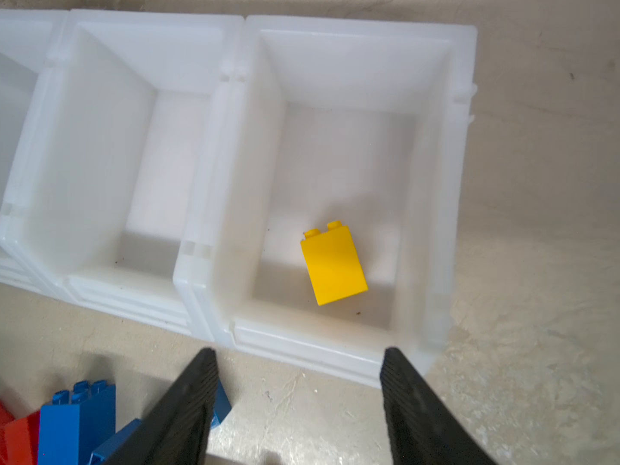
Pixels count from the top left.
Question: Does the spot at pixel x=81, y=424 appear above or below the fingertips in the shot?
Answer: below

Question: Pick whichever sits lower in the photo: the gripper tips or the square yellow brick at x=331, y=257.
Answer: the gripper tips

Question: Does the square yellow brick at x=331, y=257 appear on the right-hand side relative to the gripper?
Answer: yes

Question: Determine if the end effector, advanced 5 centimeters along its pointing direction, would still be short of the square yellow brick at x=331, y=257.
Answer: yes

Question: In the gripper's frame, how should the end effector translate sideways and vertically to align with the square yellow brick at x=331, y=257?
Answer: 2.2 centimeters right, 2.3 centimeters down

